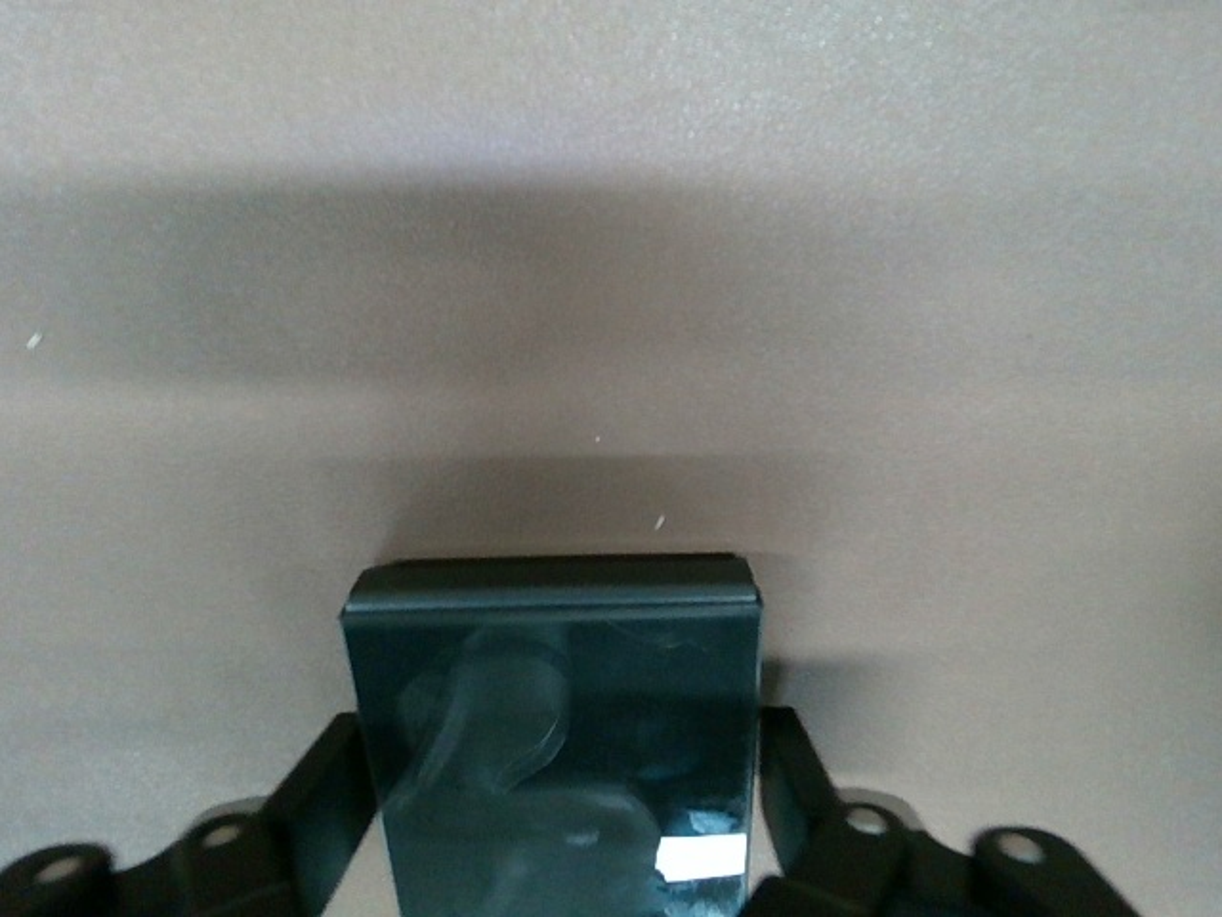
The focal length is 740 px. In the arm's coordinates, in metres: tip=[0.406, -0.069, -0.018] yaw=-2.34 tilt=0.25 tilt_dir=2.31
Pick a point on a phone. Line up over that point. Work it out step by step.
Phone: pixel (554, 738)
Spot straight below the gripper: (566, 730)
Error right in the picture ≈ 0.000 m
Error up in the picture ≈ 0.022 m
Picture right, in the arm's axes = (cos(yaw), sin(yaw)) = (cos(-2.34), sin(-2.34)) = (-0.696, -0.718)
Picture up, in the arm's axes = (-sin(yaw), cos(yaw)) = (0.718, -0.696)
Move = error right × picture right + error up × picture up = 0.000 × (-0.696, -0.718) + 0.022 × (0.718, -0.696) = (0.016, -0.015) m
New position = tip + move = (0.406, -0.069) + (0.016, -0.015) = (0.422, -0.084) m
Distance to move = √(0.016² + (-0.015)²) = 0.022 m
Lined up before moving (within 0.02 m)? 0.022 ≥ 0.02, so no
